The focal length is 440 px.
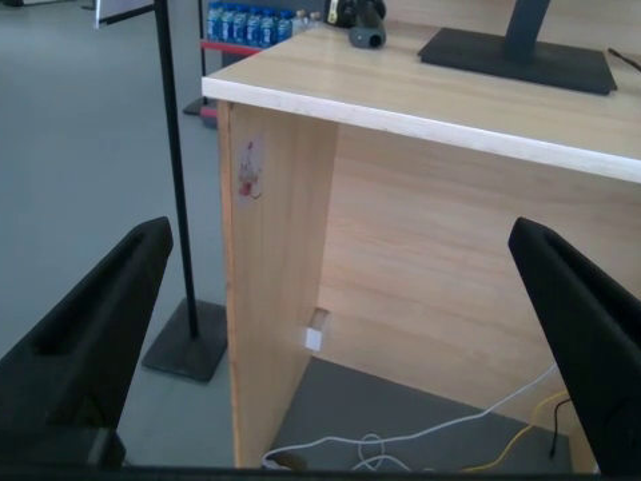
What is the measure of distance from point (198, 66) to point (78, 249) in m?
1.651

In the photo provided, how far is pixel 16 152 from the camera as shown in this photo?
2105 mm

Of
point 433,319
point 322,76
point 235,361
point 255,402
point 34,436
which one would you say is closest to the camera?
point 34,436

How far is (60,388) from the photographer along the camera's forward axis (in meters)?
0.070

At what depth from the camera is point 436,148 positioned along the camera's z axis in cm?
87.6

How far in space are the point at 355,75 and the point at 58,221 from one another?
1.707m

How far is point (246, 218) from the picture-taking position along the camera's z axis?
579 mm

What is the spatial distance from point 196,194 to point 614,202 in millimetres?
1608

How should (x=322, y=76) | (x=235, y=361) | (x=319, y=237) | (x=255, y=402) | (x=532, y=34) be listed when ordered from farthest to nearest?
(x=319, y=237) > (x=255, y=402) > (x=235, y=361) > (x=532, y=34) > (x=322, y=76)

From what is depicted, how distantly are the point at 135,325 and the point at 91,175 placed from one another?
7.147 ft

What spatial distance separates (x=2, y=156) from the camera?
6.825 ft

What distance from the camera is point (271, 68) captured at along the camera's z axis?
0.466m

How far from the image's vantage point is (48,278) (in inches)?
59.95

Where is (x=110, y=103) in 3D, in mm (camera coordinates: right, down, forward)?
(-1232, -799, 2516)

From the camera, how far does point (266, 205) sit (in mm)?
633

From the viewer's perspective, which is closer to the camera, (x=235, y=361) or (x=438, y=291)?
(x=235, y=361)

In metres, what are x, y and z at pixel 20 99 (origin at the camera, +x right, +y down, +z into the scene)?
(-1.771, -0.832, 2.520)

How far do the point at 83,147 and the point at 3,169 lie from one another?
0.362 m

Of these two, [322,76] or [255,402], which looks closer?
[322,76]

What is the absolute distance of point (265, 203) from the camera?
625 millimetres

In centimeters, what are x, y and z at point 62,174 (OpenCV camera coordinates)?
(-120.6, -30.7, 199.3)

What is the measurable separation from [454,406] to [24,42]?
3.754m
